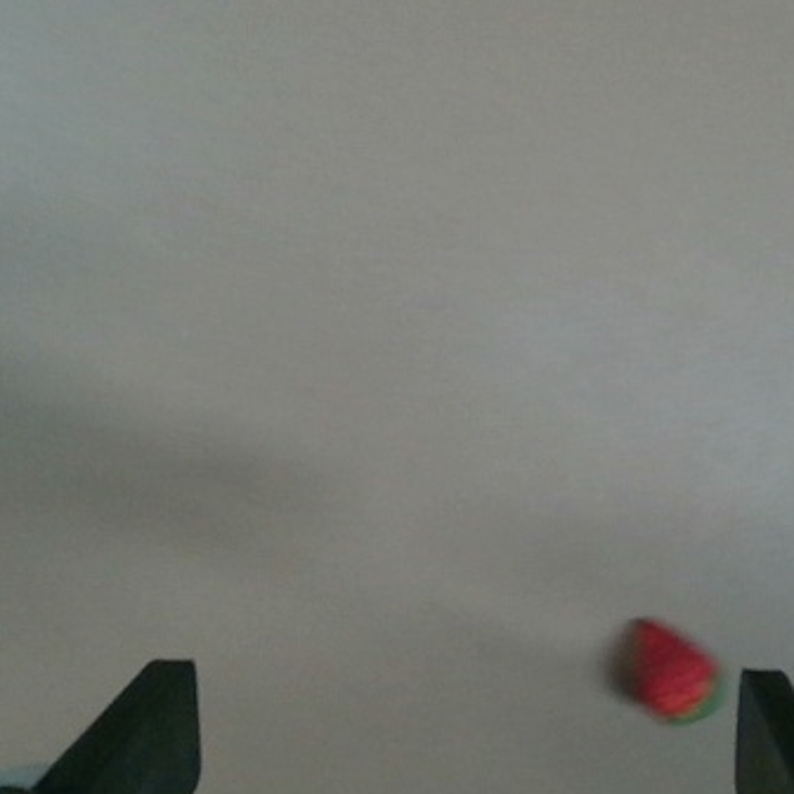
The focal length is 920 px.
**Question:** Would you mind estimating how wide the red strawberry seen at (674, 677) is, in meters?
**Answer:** 0.039 meters or so.

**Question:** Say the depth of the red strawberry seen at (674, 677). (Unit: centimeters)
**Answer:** About 32.9 centimeters from the camera.

